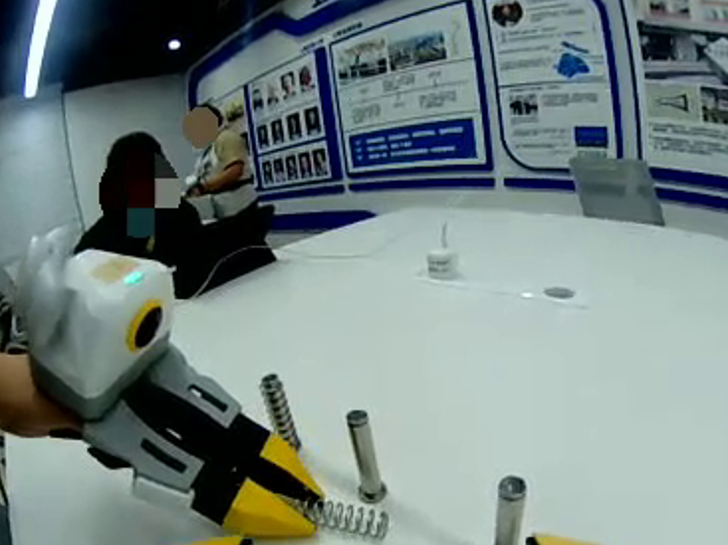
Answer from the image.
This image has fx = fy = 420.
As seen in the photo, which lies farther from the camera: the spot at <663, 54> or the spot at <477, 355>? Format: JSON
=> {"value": "spot at <663, 54>"}
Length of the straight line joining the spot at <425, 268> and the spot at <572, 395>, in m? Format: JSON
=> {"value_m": 0.386}
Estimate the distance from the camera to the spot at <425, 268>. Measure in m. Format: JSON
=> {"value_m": 0.645}
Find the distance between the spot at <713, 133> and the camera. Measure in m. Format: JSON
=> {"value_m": 1.370}
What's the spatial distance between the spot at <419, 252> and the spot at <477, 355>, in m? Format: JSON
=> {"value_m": 0.410}
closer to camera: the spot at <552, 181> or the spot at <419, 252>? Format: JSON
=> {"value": "spot at <419, 252>"}
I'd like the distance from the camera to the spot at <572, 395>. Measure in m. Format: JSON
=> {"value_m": 0.277}
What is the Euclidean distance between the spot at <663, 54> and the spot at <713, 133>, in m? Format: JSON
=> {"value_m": 0.442}
